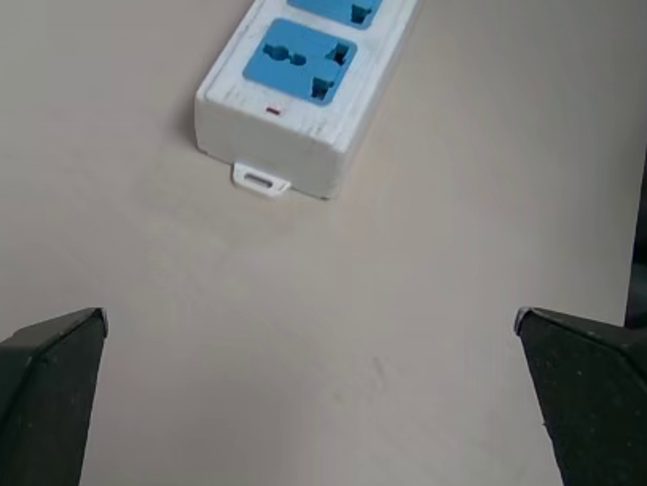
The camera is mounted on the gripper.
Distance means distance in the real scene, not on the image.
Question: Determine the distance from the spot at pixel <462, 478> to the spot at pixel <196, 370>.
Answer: roughly 3 in

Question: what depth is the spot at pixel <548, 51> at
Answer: The spot at pixel <548, 51> sits about 11 in away.

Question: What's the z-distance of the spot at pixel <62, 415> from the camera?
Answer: Depth: 3 in.

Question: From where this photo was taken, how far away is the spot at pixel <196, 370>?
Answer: About 8 in from the camera.

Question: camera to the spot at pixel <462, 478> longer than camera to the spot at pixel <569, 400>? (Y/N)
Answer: Y

